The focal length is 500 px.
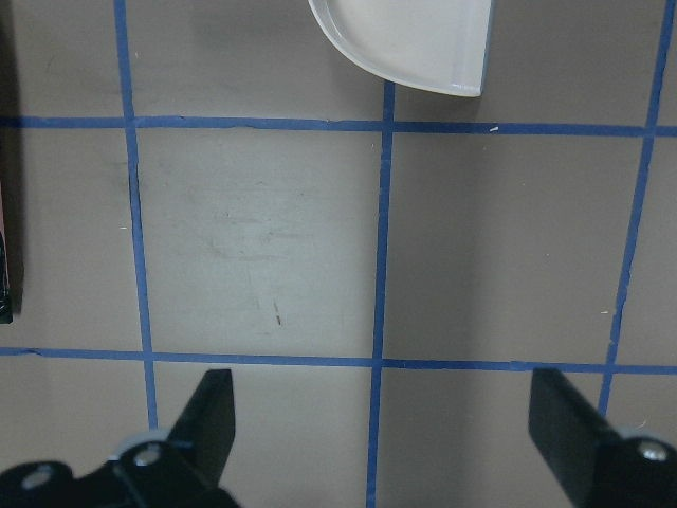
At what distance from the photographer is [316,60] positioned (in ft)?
1.441

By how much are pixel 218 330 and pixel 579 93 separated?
41.1cm

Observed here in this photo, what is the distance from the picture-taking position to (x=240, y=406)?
1.741ft

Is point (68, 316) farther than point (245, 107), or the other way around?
point (68, 316)

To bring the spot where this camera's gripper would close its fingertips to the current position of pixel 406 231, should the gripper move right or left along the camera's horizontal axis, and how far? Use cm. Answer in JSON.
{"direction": "right", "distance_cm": 4.6}

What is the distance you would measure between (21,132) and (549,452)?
0.514m

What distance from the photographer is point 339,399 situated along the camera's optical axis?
52.6 cm

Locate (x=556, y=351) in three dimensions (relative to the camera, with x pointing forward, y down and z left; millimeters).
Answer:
(506, 102, -214)

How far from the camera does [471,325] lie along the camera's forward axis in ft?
1.643

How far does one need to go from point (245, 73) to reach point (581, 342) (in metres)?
0.419

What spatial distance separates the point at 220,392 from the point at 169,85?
392 mm

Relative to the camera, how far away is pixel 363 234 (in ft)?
1.572

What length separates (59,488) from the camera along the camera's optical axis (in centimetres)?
8.9

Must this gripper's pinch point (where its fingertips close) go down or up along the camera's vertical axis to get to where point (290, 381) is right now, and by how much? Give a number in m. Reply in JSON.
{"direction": "down", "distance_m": 0.097}

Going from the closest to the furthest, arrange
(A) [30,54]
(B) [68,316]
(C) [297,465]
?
(A) [30,54], (B) [68,316], (C) [297,465]

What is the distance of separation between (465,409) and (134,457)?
1.569 ft

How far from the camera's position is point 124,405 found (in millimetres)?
533

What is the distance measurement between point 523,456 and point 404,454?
12.9 cm

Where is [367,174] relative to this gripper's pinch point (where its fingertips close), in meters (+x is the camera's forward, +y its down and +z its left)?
(0.305, -0.112, -0.008)

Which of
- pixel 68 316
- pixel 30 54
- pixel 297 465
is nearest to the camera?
pixel 30 54

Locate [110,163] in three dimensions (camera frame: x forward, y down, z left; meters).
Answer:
(0.467, -0.084, 0.223)

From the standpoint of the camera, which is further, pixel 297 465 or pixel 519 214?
pixel 297 465

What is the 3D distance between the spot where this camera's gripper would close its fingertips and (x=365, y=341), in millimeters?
353

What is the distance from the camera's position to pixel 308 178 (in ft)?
1.531

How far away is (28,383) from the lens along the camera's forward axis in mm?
529

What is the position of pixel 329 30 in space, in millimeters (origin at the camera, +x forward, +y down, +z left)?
(417, -187, 15)

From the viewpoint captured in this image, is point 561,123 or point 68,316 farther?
point 68,316
